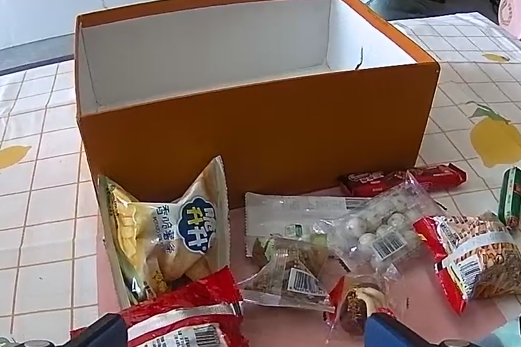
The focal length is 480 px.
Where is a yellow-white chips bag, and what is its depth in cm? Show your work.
Pixel: (173, 235)
Opposite edges: (112, 240), (227, 221)
Span in the image = sqrt((227 - 112)^2 + (240 - 221)^2) = 117 px
Actual span ≈ 8.4 cm
Depth = focal length * actual span / span in the image = 480 * 8.4 / 117 = 34.5 cm
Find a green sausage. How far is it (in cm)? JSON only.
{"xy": [511, 193], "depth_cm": 38.9}
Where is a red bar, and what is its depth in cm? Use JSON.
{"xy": [403, 178], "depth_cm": 40.7}
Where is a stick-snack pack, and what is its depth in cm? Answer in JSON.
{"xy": [479, 261], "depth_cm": 30.3}
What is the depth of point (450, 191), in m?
0.419
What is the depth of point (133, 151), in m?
0.338
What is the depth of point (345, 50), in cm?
52.0
